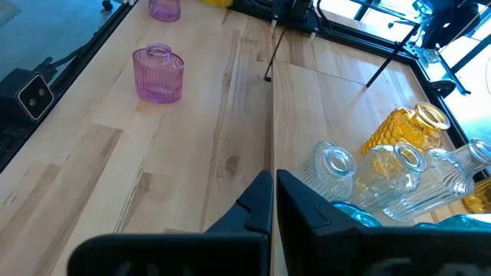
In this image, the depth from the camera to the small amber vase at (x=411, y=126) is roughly 0.318m.
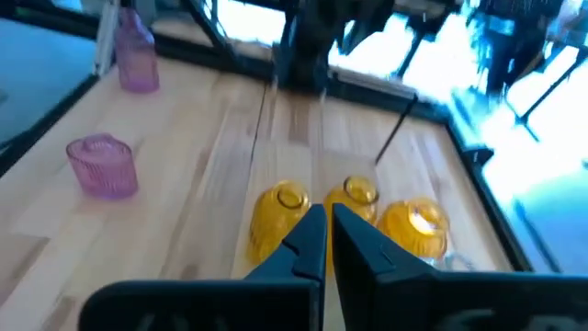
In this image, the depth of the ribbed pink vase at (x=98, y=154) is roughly 0.338m.
